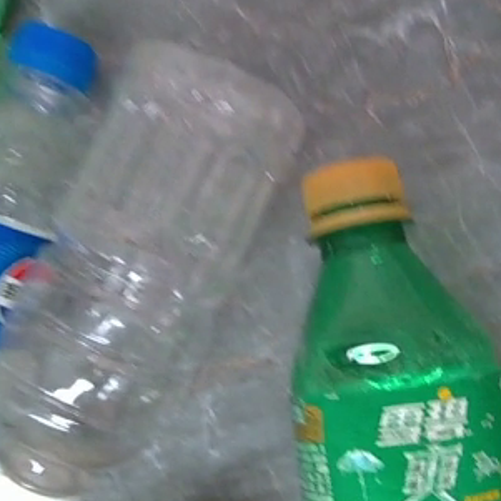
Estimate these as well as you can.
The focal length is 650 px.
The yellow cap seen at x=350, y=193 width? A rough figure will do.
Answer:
2cm
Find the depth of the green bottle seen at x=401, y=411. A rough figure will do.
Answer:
16cm
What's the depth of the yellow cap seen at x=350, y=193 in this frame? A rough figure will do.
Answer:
19cm
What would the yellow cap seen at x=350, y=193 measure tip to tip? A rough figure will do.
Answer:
3cm
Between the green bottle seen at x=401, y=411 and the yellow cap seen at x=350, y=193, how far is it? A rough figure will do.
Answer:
6cm
